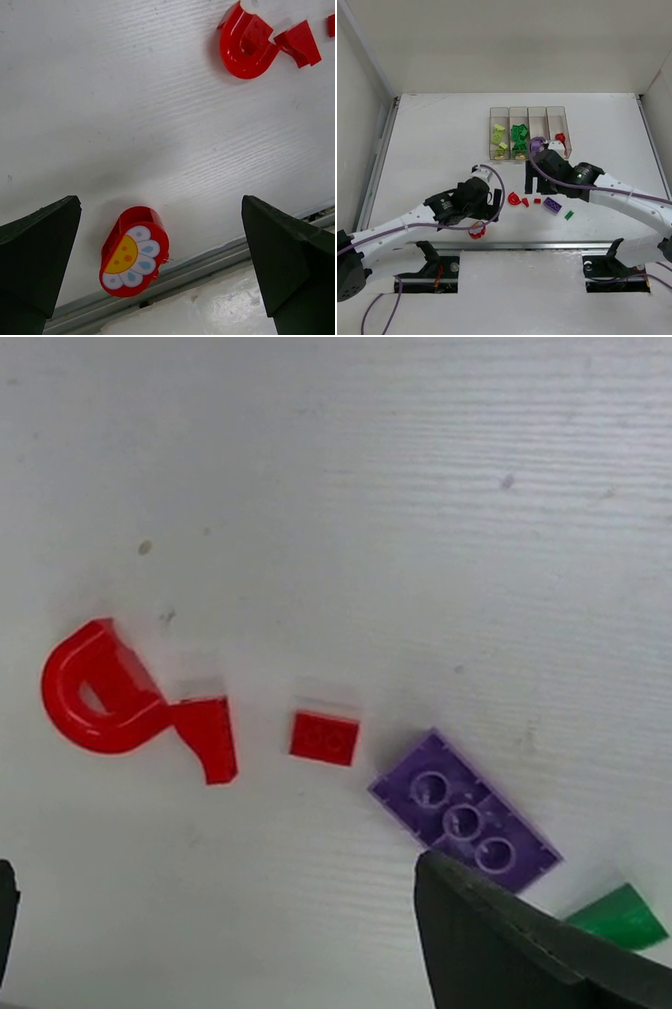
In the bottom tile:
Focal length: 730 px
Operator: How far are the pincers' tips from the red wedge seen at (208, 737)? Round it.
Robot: 5 inches
